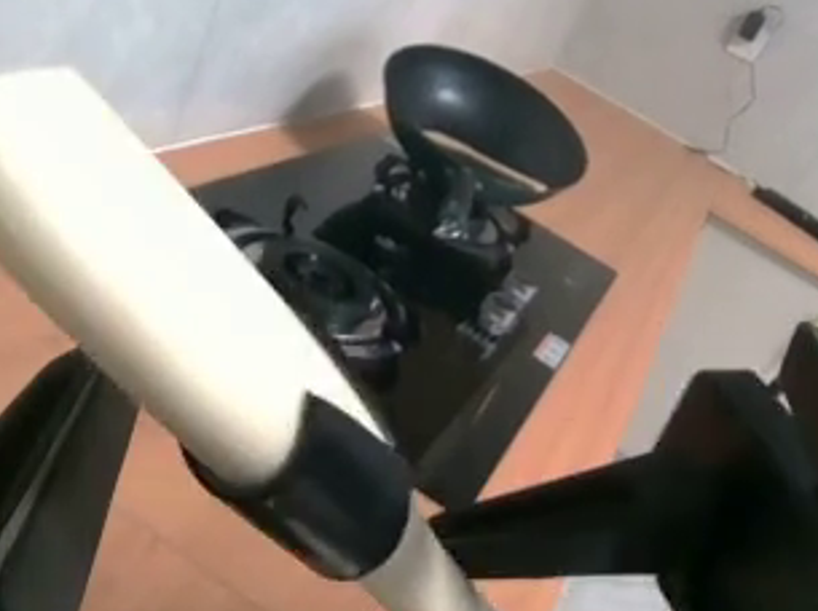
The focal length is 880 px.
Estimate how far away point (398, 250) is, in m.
0.975
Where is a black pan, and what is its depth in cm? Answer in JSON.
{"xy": [481, 127], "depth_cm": 116.6}
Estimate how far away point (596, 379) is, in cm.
99.5
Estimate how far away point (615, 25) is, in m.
2.011
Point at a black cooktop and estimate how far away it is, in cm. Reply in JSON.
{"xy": [430, 309], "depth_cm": 93.3}
